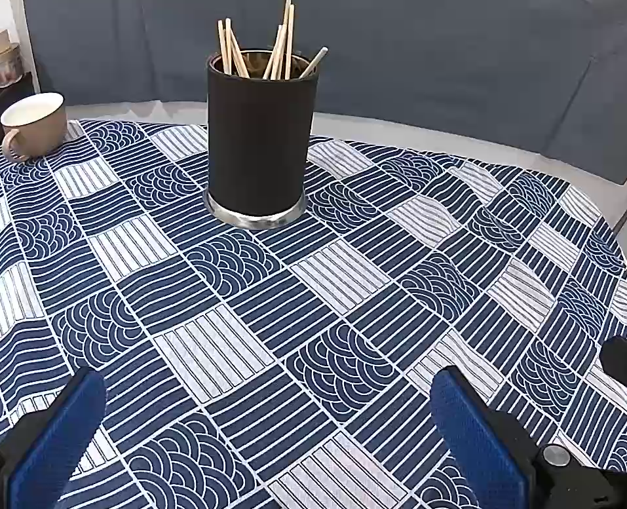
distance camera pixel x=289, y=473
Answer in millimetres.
255 mm.
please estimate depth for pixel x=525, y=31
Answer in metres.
0.491 m.
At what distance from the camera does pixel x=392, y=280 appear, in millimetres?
401 mm.
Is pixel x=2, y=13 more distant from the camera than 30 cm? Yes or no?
Yes.
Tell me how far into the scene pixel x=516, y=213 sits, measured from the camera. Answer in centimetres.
51.9 cm.
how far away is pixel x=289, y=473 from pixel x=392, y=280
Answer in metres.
0.216 m.
